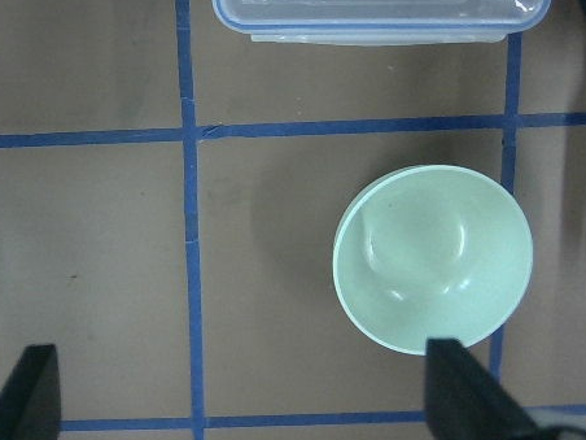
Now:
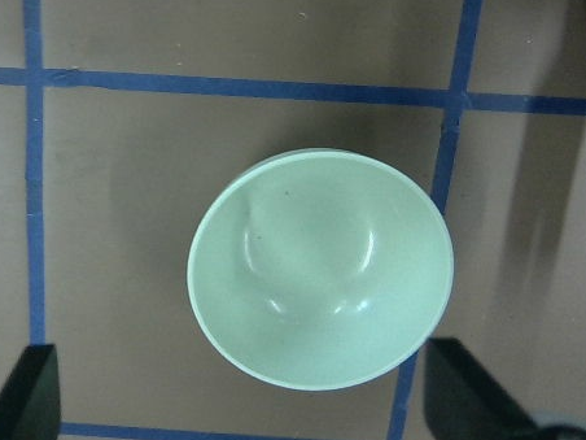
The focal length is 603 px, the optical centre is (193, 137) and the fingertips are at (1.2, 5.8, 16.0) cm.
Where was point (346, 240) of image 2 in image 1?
[443, 236]
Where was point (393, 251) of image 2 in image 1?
[481, 240]
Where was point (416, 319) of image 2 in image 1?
[506, 293]
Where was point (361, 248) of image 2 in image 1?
[455, 241]
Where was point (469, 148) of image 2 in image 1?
[525, 157]
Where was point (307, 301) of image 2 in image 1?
[417, 288]
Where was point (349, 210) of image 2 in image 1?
[442, 213]
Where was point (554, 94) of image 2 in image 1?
[584, 110]
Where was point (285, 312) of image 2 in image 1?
[404, 297]
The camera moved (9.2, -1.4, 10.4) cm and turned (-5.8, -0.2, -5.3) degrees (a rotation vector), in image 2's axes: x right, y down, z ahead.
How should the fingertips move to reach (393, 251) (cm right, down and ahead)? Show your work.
In image 1: (481, 240)
Lens distortion: small
Without the rotation = (481, 240) rotated by (5.8, 0.2, 5.3) degrees = (472, 204)
Disparity in x = 472 - 393 = 79 px
Pixels from centre = 472 - 193 = 279 px
Depth = (focal length * move right - pixels from centre * move ahead) / disparity = (603 * 9.2 - 279 * 10.4) / 79 = (5547.6 - 2901.6) / 79 = 2646 / 79 = 33.5 cm
Right of the camera = (x - centre x) * depth / focal length = (393 - 193) * 33.5 / 603 = 11.1 cm
Down from the camera = (y - centre y) * depth / focal length = (251 - 137) * 33.5 / 603 = 6.3 cm
Offset = (right, down, depth) - fingertips = (11.1, 6.3, 33.5) - (1.2, 5.8, 16.0) = (9.9, 0.5, 17.5) cm
Between the fingers? no
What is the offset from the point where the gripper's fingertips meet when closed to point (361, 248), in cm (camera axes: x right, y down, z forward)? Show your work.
In image 1: (455, 241)
Lens distortion: small
Without the rotation = (455, 241) rotated by (5.8, 0.2, 5.3) degrees = (446, 203)
Disparity in x = 446 - 361 = 85 px
Pixels from centre = 446 - 193 = 253 px
Depth = (focal length * move right - pixels from centre * move ahead) / disparity = (603 * 9.2 - 253 * 10.4) / 85 = (5547.6 - 2631.2) / 85 = 2916.4 / 85 = 34.3 cm
Right of the camera = (x - centre x) * depth / focal length = (361 - 193) * 34.3 / 603 = 9.6 cm
Down from the camera = (y - centre y) * depth / focal length = (248 - 137) * 34.3 / 603 = 6.3 cm
Offset = (right, down, depth) - fingertips = (9.6, 6.3, 34.3) - (1.2, 5.8, 16.0) = (8.4, 0.5, 18.3) cm
Between the fingers? no
